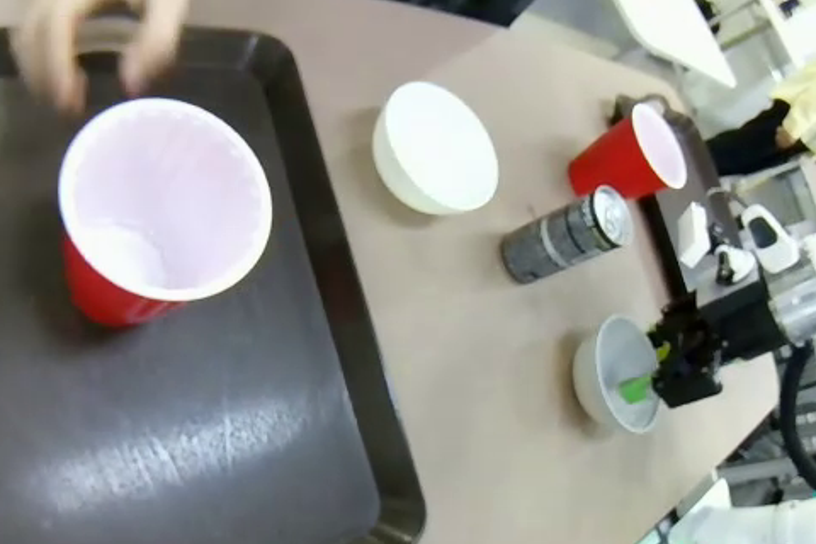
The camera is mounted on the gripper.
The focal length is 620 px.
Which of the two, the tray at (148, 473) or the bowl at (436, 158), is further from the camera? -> The bowl
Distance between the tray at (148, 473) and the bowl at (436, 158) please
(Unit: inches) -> 13.2 inches
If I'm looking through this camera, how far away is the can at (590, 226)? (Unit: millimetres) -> 492 millimetres
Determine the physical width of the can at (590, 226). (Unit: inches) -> 1.9 inches
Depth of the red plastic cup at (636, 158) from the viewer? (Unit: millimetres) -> 588 millimetres
